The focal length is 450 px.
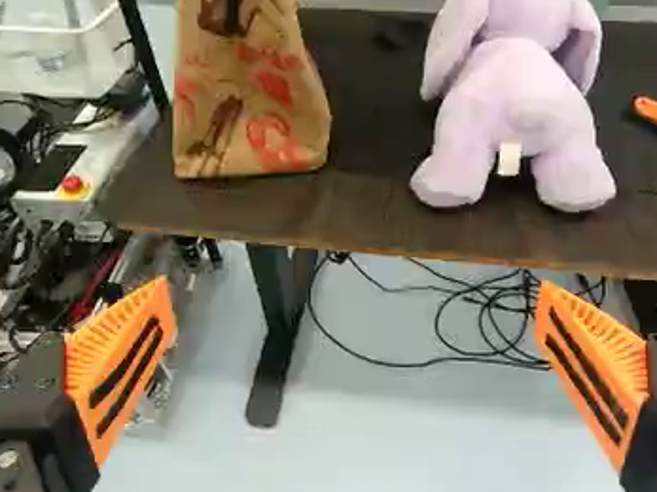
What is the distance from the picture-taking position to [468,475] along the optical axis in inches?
35.05

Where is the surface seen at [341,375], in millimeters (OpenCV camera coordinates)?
(31, 291, 1051)

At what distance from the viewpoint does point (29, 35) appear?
0.652m

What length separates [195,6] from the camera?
389 mm

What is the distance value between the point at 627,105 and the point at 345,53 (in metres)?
0.442

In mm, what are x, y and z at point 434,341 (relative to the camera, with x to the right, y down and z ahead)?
(251, 225, 1081)

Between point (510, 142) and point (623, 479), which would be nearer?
point (623, 479)

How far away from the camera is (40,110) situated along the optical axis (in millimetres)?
846

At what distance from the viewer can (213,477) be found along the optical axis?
937 millimetres

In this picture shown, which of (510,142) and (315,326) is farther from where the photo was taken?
(315,326)

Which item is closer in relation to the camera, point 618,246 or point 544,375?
point 618,246

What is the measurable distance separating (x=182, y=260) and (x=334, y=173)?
0.651 meters

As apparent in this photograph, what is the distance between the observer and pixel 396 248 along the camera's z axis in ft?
1.511

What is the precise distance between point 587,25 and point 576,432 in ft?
2.600

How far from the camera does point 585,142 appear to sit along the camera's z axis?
1.422 feet

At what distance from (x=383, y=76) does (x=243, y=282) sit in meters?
0.737

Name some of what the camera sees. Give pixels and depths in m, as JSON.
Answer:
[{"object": "patterned paper bag", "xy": [247, 69], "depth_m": 0.451}, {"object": "dark table", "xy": [394, 224], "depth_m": 0.481}]

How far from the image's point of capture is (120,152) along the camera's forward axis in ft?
2.599
